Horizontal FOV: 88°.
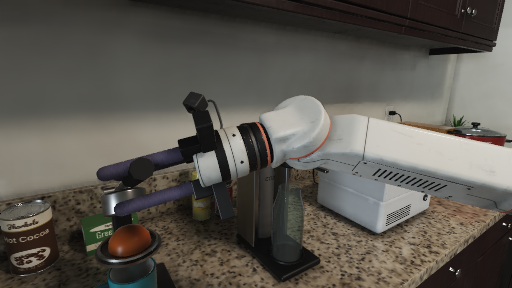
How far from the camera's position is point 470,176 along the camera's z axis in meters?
0.302

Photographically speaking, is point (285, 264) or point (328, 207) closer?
point (285, 264)

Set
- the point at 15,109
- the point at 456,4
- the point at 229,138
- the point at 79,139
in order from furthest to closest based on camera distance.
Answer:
the point at 456,4 → the point at 79,139 → the point at 15,109 → the point at 229,138

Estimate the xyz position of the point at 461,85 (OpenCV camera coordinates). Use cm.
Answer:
(149.7, -42.6, 194.6)

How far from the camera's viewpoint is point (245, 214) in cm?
73.3

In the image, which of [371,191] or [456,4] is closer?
[371,191]

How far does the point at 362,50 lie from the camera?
1.349 meters

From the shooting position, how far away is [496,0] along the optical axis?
1.356 m

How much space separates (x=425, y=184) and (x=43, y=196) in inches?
34.36

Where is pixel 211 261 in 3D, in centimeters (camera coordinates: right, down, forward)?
(-11.5, 30.3, 69.0)

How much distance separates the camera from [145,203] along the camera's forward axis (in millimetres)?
317

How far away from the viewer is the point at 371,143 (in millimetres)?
324

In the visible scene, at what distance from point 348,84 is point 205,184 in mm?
1199

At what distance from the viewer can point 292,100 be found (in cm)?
37.0

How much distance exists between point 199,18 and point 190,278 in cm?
76.2

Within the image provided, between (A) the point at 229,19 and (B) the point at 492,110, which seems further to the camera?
(B) the point at 492,110

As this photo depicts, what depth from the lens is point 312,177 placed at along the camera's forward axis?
1.295 m

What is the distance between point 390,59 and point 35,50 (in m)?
1.565

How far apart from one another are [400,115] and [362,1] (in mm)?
944

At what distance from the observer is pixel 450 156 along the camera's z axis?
1.027ft

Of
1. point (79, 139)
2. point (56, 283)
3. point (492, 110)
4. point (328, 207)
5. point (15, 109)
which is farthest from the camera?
point (492, 110)

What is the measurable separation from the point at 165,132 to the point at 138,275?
46.1cm

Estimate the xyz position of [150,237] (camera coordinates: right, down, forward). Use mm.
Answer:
(-198, 176, 502)
